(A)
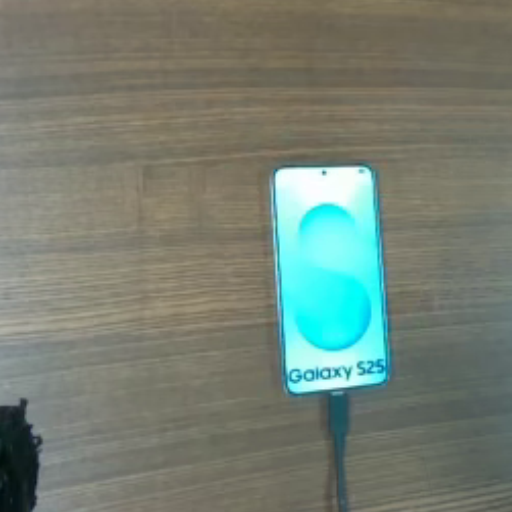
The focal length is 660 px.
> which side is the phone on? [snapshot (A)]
right
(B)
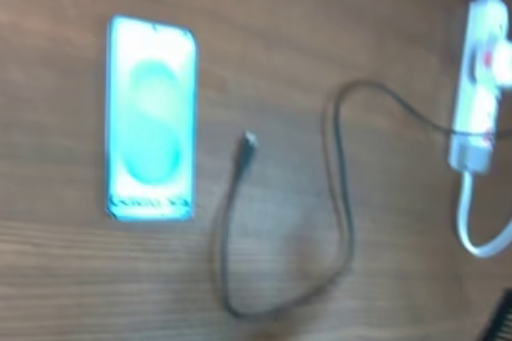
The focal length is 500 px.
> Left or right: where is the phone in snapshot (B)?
left
